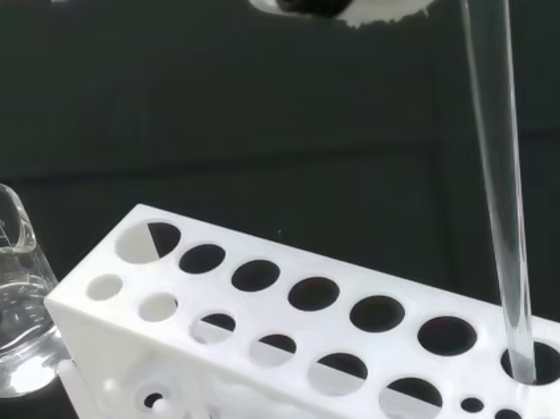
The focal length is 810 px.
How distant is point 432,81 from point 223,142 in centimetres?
16.1

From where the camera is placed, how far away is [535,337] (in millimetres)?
298

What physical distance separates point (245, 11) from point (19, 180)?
0.893ft

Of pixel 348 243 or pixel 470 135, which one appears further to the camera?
pixel 470 135

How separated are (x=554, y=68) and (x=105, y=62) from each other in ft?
1.20

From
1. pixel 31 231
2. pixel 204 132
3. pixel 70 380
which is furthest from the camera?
pixel 204 132

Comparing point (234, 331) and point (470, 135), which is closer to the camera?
point (234, 331)

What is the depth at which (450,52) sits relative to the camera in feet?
2.07

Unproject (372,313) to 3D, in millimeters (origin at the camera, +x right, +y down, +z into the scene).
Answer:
(40, 45, 348)

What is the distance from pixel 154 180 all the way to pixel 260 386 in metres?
0.28

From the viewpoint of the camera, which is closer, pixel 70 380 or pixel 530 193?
pixel 70 380

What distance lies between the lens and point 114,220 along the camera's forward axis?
21.07 inches

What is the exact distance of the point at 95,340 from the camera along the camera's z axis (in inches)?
14.18

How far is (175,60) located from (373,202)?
264 mm

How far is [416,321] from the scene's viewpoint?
31.2cm

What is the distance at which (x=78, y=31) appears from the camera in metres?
0.76

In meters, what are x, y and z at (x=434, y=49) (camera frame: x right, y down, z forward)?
(0.120, -0.124, 0.638)

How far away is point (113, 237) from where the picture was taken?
38.2cm

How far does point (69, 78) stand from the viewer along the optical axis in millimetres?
694

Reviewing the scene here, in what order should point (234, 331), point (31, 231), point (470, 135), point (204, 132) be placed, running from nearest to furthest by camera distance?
point (234, 331) → point (31, 231) → point (470, 135) → point (204, 132)

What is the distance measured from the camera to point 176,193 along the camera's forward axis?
0.55 metres

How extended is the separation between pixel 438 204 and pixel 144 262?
0.638ft

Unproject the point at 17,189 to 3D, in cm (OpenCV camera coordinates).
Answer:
(-18.8, -1.4, 57.8)
